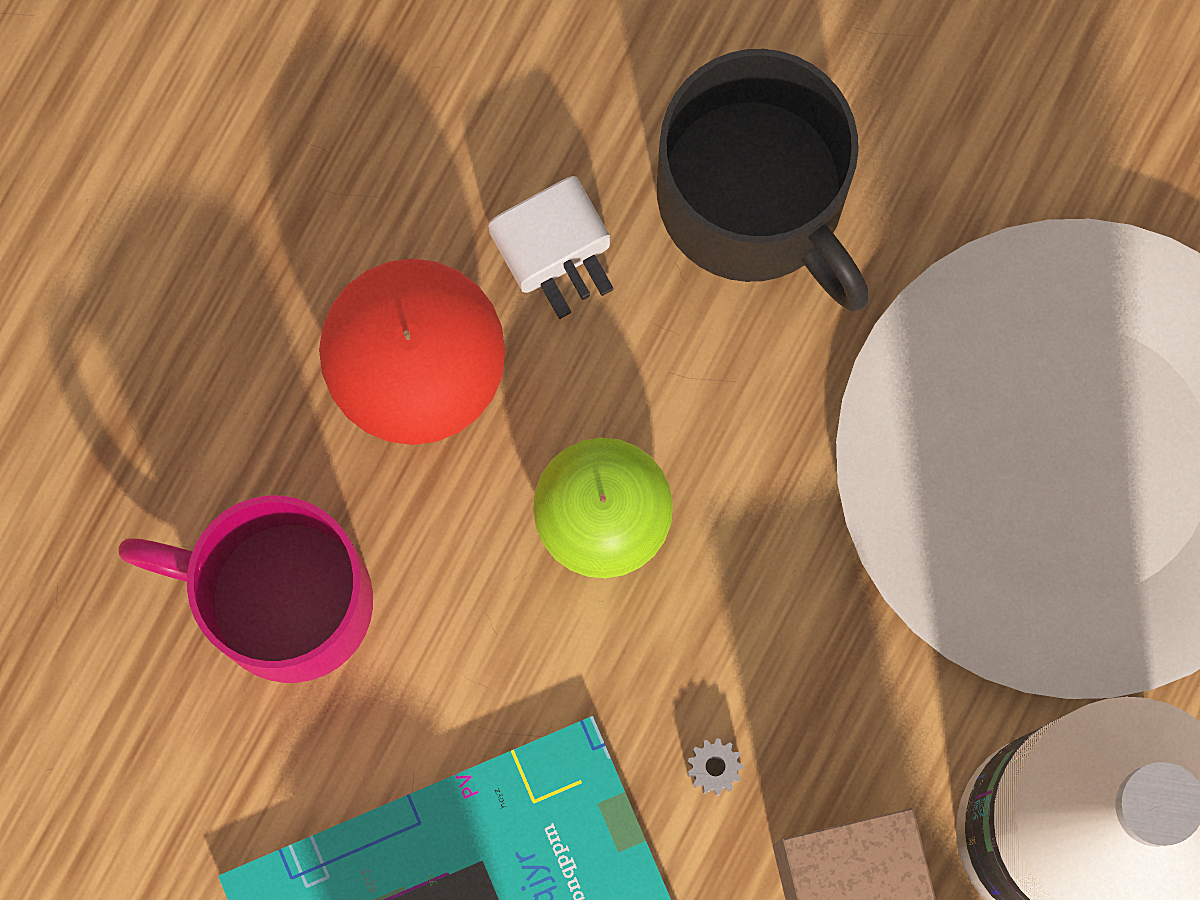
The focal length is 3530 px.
### depth from camera for the charger at pixel 553,241
Measure in feet. Reply in plain English.
Close to 5.2 feet.

### Which object has the greater depth, the bottle at pixel 1089,808 or the surface at 272,631? Reply in plain English.
The farther one is the surface at 272,631.

### How much distance separates the camera from the gear at pixel 724,758 (feet)? Reply in plain English.
The depth is 5.1 feet.

